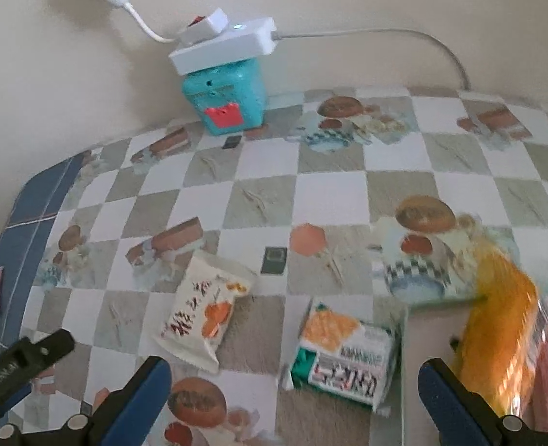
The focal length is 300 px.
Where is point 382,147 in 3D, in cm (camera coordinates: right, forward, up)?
(10.7, 28.1, 7.9)

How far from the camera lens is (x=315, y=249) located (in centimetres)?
23.5

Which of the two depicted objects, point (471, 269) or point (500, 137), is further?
point (500, 137)

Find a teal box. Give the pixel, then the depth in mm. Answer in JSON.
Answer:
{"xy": [228, 99], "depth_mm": 304}

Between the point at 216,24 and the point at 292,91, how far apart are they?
0.482 ft

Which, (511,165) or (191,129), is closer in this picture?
(511,165)

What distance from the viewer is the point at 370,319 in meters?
0.193

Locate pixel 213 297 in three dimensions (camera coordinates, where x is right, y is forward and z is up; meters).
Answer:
(-0.045, 0.215, -0.055)

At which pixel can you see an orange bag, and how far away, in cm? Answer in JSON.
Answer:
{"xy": [504, 337], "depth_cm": 10.6}

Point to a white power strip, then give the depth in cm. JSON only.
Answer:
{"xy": [224, 42], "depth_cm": 25.7}

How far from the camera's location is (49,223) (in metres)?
0.384

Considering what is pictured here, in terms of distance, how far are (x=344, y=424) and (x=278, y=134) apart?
0.290 meters

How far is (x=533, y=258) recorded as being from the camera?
178 mm

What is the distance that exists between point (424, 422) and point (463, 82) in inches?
15.43

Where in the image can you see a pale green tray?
[424, 414]

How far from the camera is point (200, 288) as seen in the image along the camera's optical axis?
22.4 cm

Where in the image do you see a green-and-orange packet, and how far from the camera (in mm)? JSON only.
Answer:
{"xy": [343, 358], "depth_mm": 162}

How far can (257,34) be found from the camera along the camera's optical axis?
0.246m

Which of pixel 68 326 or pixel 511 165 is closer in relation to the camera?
pixel 511 165

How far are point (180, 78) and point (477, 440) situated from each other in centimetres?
44.1

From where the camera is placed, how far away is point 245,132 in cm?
34.8

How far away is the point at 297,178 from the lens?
11.12 inches
